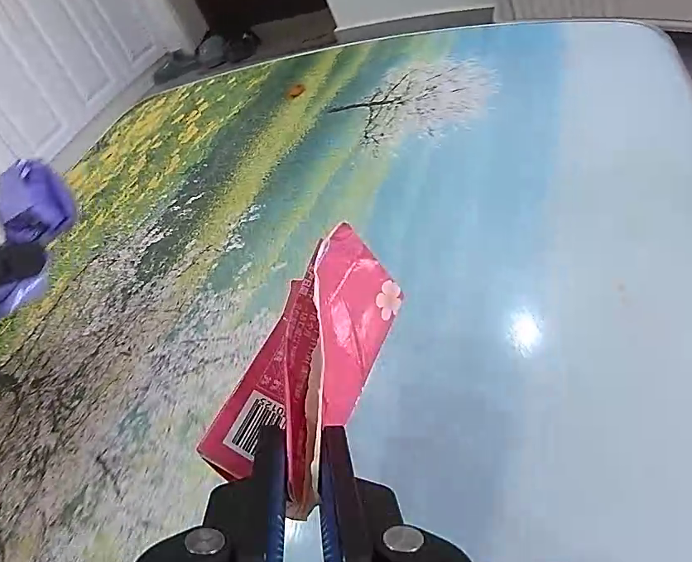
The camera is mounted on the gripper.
Euclidean distance the spot at pixel (x=497, y=365) to the flattened pink-red packet at (x=324, y=348) (centimeters):
8.7
Euclidean distance the spot at pixel (x=593, y=365) to the spot at pixel (x=45, y=54) (centimeters):
231.0
Euclidean distance the spot at pixel (x=657, y=413) to the spot at pixel (x=40, y=338) (centimeters):
34.1
Euclidean distance the spot at pixel (x=443, y=391) to the spot at pixel (x=638, y=422) (centimeters):
7.2
depth of the flattened pink-red packet at (x=324, y=348) (centimeters):
11.9
range to the spot at pixel (x=657, y=413) (centimeters):
14.4
